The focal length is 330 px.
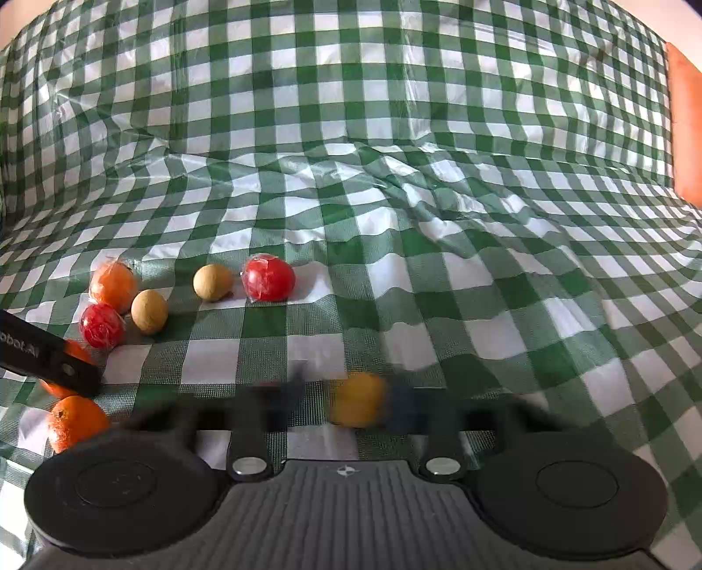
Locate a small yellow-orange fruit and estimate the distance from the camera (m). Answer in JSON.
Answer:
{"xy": [358, 404], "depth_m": 0.125}

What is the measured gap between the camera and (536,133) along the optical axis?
1.281 ft

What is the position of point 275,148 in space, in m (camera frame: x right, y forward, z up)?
(-0.092, 0.377, 0.183)

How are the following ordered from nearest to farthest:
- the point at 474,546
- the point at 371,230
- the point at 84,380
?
the point at 474,546, the point at 84,380, the point at 371,230

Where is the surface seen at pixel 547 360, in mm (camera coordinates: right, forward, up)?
(112, 159, -38)

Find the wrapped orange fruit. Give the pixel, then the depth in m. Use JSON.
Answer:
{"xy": [113, 285], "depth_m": 0.180}

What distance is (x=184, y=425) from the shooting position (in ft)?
0.223

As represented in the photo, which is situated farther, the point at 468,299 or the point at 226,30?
the point at 226,30

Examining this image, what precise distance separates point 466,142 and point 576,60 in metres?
0.308

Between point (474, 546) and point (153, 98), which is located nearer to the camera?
point (474, 546)

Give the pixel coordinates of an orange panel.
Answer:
(685, 123)

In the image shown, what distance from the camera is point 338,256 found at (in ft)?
0.755

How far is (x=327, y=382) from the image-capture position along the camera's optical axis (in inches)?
6.31

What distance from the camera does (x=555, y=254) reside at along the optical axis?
22.8cm

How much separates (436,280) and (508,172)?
24.5 centimetres

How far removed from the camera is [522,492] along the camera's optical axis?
45mm

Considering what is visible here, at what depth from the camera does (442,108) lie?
38.9 centimetres

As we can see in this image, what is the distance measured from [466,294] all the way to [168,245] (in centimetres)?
23.7

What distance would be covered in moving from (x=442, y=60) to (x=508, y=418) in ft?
1.550

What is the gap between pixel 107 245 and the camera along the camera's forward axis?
0.253m
